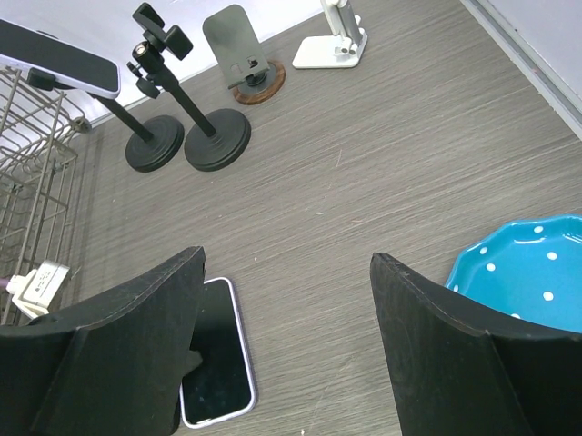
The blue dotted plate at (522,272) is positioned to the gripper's right.
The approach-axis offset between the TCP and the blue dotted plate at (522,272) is 8.4cm.
